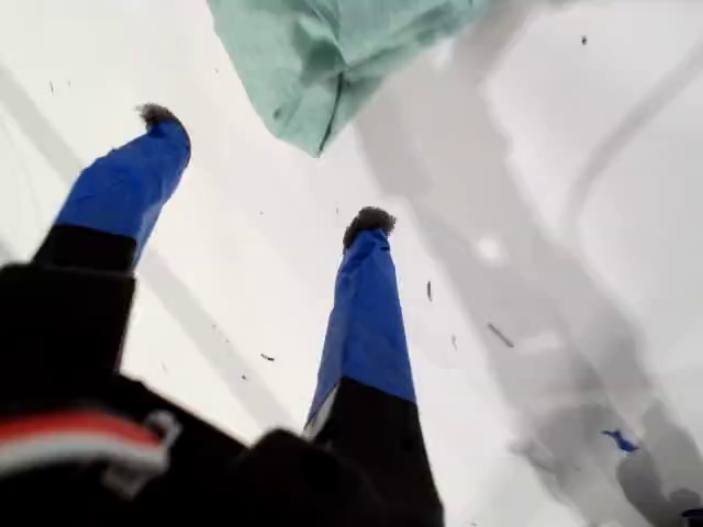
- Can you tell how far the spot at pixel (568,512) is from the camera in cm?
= 30.2
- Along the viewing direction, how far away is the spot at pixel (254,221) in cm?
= 32.8
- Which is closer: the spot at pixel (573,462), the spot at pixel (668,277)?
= spot at pixel (668,277)
